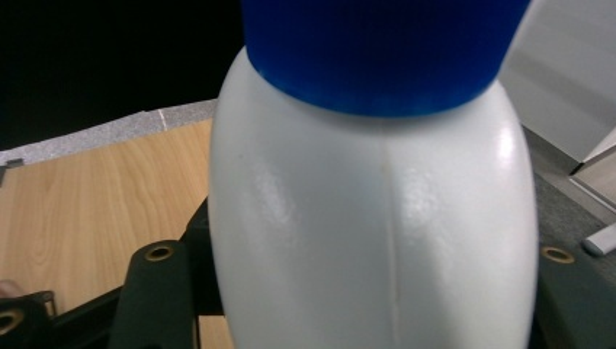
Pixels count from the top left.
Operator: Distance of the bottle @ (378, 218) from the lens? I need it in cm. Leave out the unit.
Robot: 5.6
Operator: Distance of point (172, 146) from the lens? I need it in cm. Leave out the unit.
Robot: 49.7
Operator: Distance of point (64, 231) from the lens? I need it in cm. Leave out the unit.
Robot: 38.6
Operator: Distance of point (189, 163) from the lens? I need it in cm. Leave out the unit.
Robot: 47.3
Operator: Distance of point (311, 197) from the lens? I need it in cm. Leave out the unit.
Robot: 5.8
